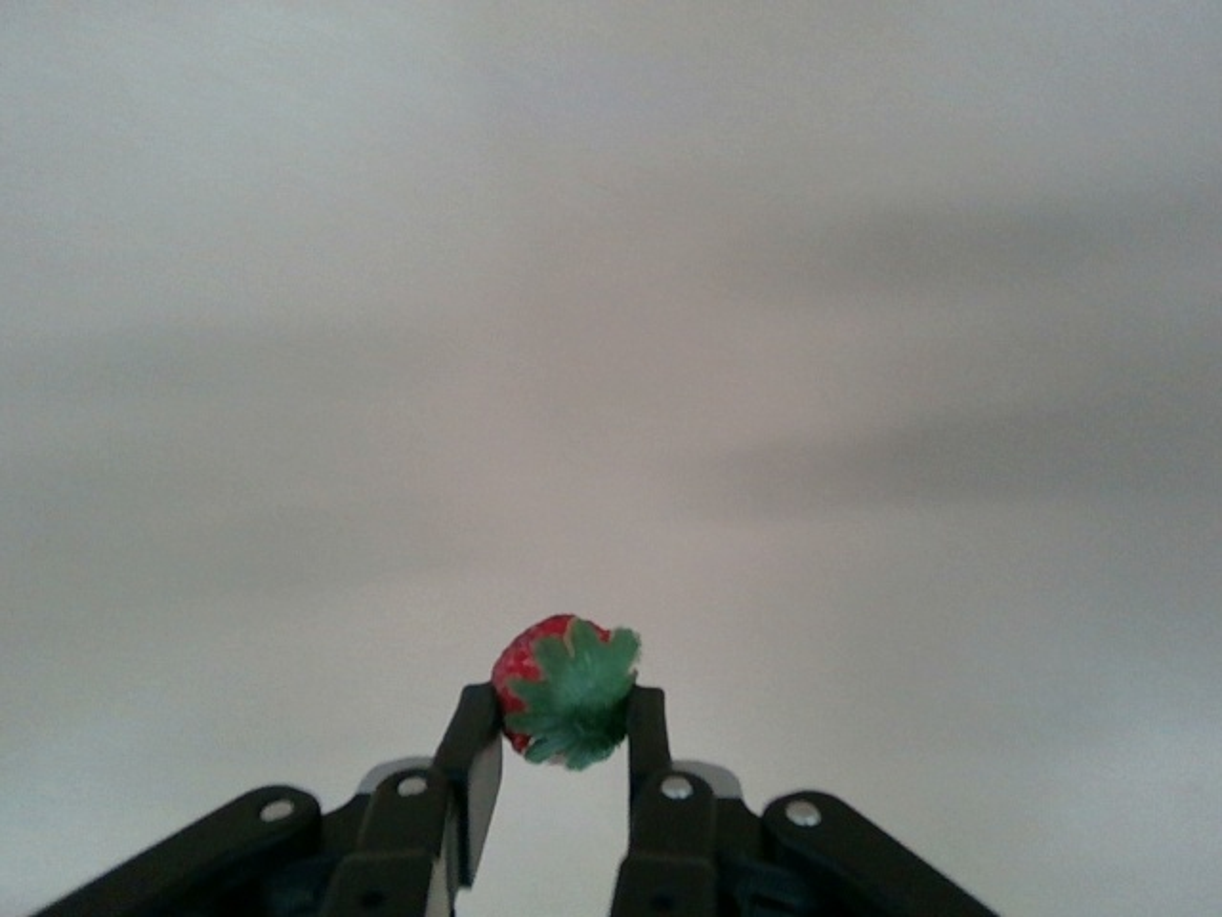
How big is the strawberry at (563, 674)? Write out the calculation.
Actual size ~ 2.9 cm
Endpoints: (548, 759), (574, 616)
Apparent size = sqrt((574 - 548)**2 + (759 - 616)**2) = 145 px
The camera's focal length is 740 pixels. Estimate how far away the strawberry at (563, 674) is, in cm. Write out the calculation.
Distance = focal length * actual size / apparent size = 740 * 2.9 / 145 = 14.8 cm
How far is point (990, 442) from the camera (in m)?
0.321
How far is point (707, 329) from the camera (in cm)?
30.6
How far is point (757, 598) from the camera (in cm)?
36.1
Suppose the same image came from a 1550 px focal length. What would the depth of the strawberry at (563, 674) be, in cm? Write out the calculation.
Distance = focal length * actual size / apparent size = 1550 * 2.9 / 145 = 31.0 cm
